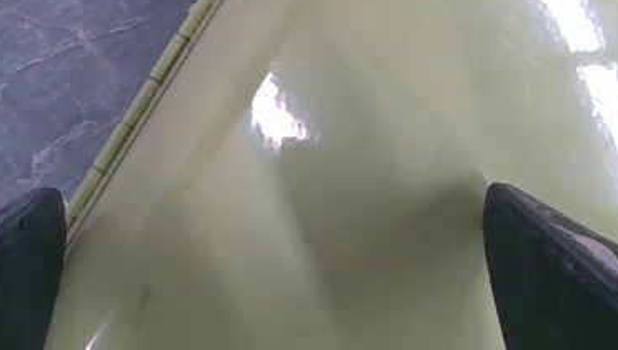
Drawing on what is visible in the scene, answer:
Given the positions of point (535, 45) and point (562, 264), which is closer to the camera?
point (562, 264)

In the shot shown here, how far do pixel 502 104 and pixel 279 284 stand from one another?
0.058m

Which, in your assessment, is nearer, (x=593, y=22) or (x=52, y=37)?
(x=593, y=22)

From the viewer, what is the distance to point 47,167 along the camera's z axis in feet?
1.108

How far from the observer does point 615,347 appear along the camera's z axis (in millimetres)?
95

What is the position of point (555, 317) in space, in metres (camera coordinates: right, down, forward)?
(0.038, 0.022, 0.114)

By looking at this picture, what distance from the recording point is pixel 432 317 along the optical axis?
149mm

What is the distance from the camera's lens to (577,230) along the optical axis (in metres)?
0.116

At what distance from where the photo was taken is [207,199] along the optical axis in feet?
0.455

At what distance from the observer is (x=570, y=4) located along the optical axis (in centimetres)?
14.9

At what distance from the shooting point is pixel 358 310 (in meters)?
0.146

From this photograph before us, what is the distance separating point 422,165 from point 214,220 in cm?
4.3

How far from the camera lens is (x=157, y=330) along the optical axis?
0.140m

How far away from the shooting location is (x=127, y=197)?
0.451ft

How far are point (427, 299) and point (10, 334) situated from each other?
0.258ft

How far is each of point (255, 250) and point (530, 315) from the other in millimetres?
51

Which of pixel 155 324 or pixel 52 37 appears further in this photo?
pixel 52 37

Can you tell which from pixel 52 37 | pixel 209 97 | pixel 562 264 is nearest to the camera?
pixel 562 264

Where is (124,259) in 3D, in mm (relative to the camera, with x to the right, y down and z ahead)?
(-35, 16, 137)

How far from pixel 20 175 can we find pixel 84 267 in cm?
22.3

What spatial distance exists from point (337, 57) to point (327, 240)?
3.6cm

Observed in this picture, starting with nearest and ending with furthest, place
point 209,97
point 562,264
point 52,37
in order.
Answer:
point 562,264, point 209,97, point 52,37

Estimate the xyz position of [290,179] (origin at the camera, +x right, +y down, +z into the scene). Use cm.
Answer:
(-0.4, 0.1, 14.1)
